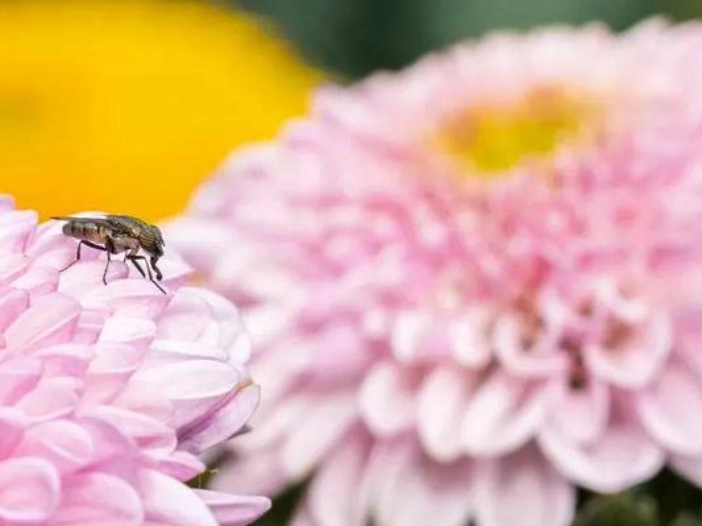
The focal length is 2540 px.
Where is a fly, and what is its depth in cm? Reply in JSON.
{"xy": [119, 241], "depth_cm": 16.9}
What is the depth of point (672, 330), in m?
0.211
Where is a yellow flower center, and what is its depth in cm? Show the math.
Position in the image: (513, 131)
Opposite edges: (439, 148), (589, 108)
Span in the image = √((589 − 439)² + (148 − 108)²) = 155 px
Actual span ≈ 1.6 cm
Depth = focal length × actual span ÷ span in the image = 2540 × 1.6 ÷ 155 = 26.2 cm
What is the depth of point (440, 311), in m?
0.219
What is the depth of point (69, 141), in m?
0.321
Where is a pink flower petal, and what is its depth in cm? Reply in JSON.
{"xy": [605, 458], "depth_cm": 20.1}
